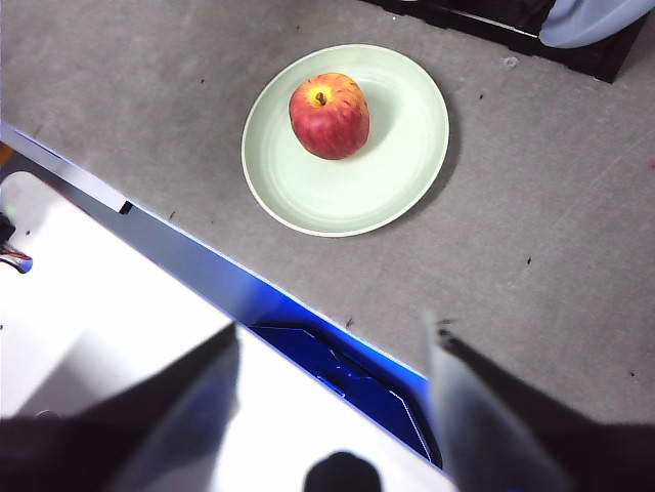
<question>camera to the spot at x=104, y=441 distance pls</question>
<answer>Its depth is about 6.4cm.</answer>
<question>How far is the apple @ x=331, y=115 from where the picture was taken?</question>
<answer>Approximately 39.3cm.</answer>
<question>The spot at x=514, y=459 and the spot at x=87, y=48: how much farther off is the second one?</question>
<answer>48.7cm.</answer>
